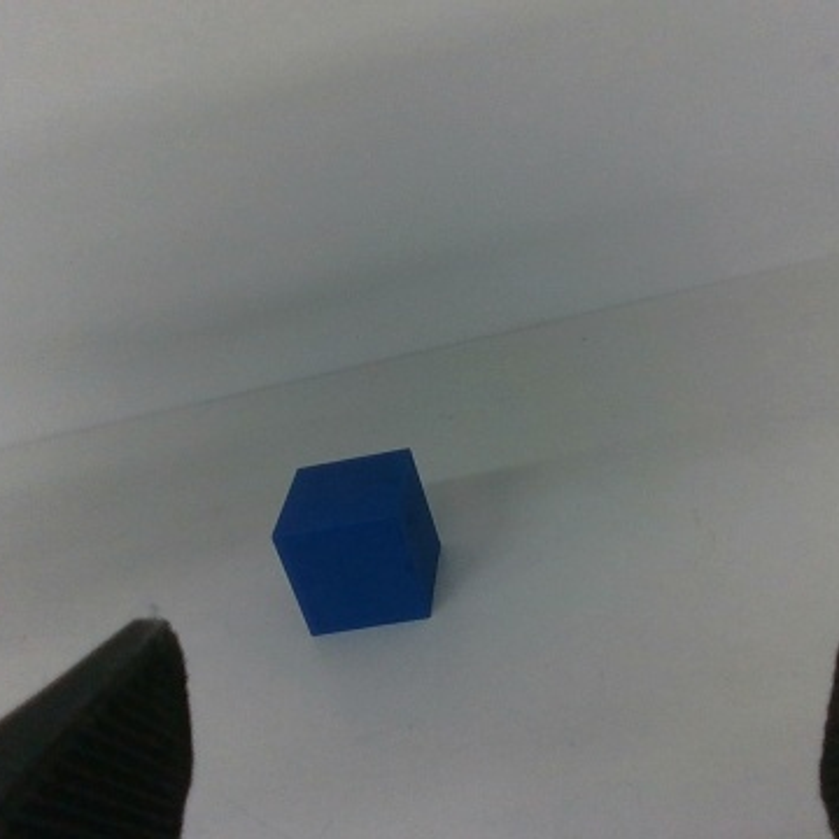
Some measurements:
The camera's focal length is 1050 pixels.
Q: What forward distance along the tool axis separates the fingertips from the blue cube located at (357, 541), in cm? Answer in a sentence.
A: Moving straight along its axis, the tool tip reaches the level of the blue cube located at (357, 541) after 25.7 cm.
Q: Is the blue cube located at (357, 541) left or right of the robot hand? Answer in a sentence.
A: Measured against the claw, the blue cube located at (357, 541) lies left.
